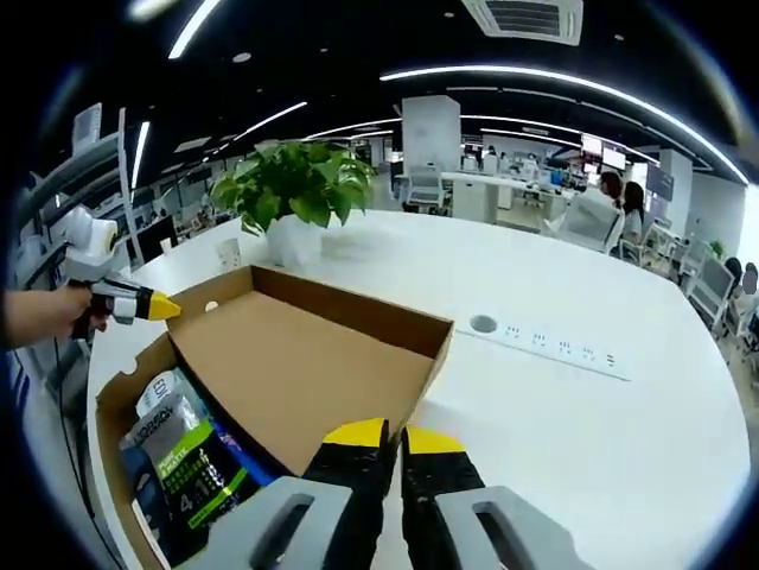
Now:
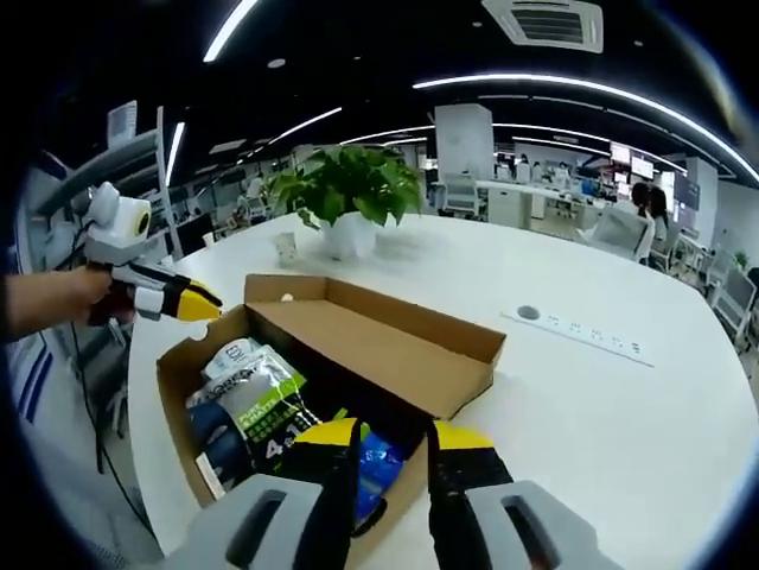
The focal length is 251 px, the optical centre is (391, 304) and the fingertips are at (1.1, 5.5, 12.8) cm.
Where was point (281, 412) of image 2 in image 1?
[191, 464]
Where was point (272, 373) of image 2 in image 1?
[186, 416]
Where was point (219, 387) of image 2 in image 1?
[145, 429]
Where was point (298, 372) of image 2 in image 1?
[207, 416]
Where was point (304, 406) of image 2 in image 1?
[209, 461]
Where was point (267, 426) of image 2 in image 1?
[180, 478]
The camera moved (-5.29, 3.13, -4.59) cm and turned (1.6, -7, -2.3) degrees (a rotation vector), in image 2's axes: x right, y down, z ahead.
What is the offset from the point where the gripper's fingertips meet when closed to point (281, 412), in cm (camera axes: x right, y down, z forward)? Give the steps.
Same point in image 1: (191, 464)
Lens distortion: too large to triangulate
Depth ≈ 17.3 cm
Right of the camera ≈ -8.8 cm
Down from the camera ≈ 8.6 cm
From the fingertips = (right, down, depth) − fingertips = (-8.8, 8.6, 17.3) − (1.1, 5.5, 12.8) = (-9.9, 3.1, 4.5) cm
Between the fingers? no
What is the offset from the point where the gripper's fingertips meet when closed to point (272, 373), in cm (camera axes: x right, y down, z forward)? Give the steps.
Same point in image 1: (186, 416)
Lens distortion: too large to triangulate
Depth ≈ 21.0 cm
Right of the camera ≈ -11.2 cm
Down from the camera ≈ 6.4 cm
From the fingertips = (right, down, depth) − fingertips = (-11.2, 6.4, 21.0) − (1.1, 5.5, 12.8) = (-12.3, 0.9, 8.2) cm
Between the fingers? no
